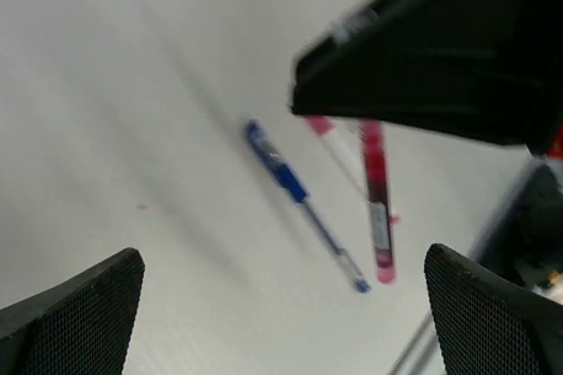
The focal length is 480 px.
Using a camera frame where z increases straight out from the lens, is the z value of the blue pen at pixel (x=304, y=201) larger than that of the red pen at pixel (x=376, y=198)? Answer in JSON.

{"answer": "yes"}

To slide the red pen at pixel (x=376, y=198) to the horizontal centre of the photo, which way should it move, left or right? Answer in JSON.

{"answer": "left"}

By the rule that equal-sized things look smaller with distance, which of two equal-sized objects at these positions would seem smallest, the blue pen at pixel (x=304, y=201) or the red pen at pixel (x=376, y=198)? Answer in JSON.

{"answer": "the blue pen"}

